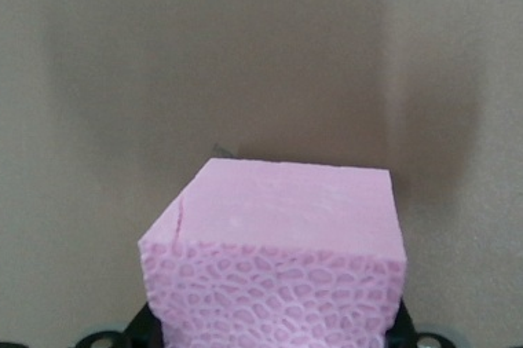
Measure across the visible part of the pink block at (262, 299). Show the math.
Real span ~ 5.7 cm
Endpoints: (149, 299), (398, 299)
Span in the image = 398 - 149 = 249 px
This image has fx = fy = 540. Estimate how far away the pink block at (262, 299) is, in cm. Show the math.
Distance = focal length * real span / span in the image = 540 * 5.7 / 249 = 12.4 cm
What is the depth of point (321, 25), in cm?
17.3
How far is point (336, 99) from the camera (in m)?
0.176
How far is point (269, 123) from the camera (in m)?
0.181
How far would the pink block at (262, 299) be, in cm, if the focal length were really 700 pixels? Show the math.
Distance = focal length * real span / span in the image = 700 * 5.7 / 249 = 16.0 cm
